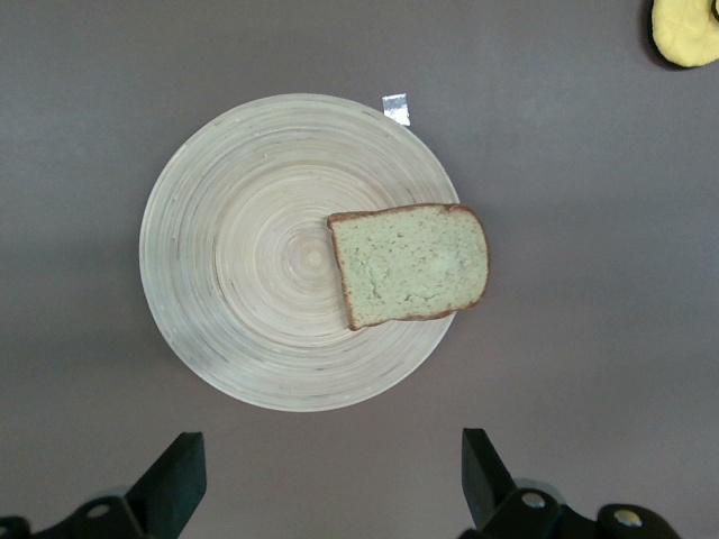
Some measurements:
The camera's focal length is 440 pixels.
Euclidean the plate at <236, 258>–the spot at pixel <21, 198> ... 0.197 m
pixel of the bread ... <410, 264>
the spot at pixel <322, 431> ↔ the spot at pixel <254, 270> distance ... 0.201 m
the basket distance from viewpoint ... No basket visible
the spot at pixel <156, 367> depth estimate ... 0.446 m
